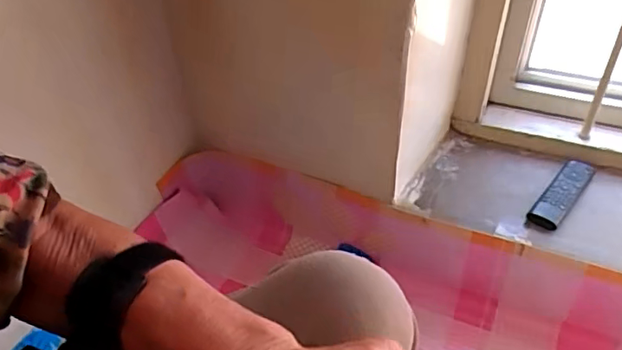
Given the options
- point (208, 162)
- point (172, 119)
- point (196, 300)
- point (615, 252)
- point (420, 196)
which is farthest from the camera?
point (172, 119)

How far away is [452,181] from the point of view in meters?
0.82

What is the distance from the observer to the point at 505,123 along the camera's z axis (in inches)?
34.64

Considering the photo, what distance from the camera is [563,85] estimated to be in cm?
88.1

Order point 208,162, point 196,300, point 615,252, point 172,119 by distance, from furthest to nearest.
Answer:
point 172,119
point 208,162
point 615,252
point 196,300

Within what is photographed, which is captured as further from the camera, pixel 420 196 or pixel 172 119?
pixel 172 119

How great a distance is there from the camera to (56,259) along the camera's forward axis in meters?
0.29

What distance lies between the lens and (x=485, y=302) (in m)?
0.81

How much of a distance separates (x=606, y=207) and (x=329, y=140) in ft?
1.48

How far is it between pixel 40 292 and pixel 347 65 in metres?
0.62

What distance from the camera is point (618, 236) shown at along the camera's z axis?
2.292 ft

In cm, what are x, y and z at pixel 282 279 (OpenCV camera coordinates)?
(-2.0, 7.3, 35.6)

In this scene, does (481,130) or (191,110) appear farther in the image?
(191,110)

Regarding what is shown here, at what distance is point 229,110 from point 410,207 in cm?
42.3

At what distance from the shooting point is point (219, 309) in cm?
26.8

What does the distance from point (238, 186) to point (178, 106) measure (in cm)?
23.0

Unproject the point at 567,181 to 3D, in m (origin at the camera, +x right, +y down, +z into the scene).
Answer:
(0.387, 0.010, 0.771)

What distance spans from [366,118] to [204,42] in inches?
12.22

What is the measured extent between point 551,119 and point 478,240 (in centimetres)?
28.4

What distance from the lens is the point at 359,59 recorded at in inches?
31.39

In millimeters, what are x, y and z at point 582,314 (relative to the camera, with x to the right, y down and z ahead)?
(394, 203, 742)

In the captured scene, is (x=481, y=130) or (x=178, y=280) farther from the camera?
(x=481, y=130)

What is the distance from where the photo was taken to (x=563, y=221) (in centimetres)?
72.0
